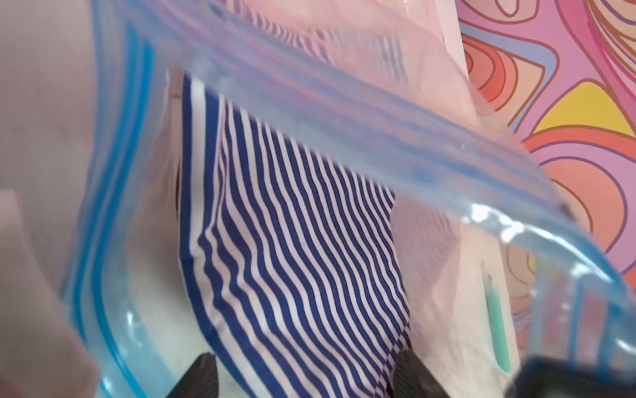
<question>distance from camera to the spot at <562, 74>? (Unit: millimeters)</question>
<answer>Around 505 mm</answer>
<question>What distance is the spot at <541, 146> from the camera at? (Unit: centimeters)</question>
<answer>Around 53.6 cm</answer>
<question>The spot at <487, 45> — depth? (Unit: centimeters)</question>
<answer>Around 55.9 cm</answer>
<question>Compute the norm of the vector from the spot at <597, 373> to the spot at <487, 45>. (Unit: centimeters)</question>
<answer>Around 58.8 cm</answer>
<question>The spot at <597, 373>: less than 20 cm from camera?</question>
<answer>Yes</answer>
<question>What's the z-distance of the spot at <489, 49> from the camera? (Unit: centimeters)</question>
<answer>Around 55.8 cm</answer>
